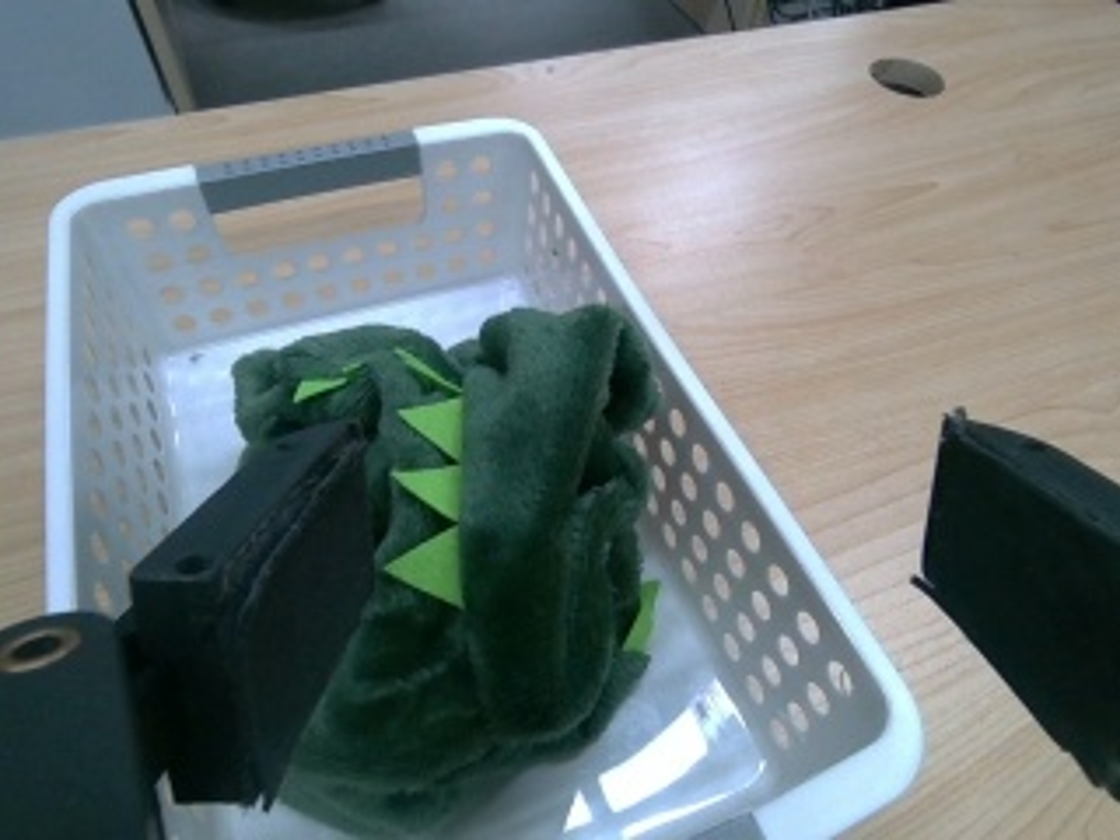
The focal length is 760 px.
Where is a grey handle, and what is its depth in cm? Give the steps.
Pixel: (264, 180)
Edges: (201, 191), (418, 153)
Span in pixels = sqrt((418 - 201)^2 + (191 - 153)^2) = 220 px
True span: about 7.8 cm
Depth = focal length * true span / span in pixels = 760 * 7.8 / 220 = 26.9 cm
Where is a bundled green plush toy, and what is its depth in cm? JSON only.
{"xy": [495, 659], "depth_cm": 15.0}
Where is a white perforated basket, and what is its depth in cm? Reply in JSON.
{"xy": [757, 743], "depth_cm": 23.1}
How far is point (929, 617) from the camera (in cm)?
26.4
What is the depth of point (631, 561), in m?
0.206
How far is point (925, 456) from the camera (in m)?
0.307
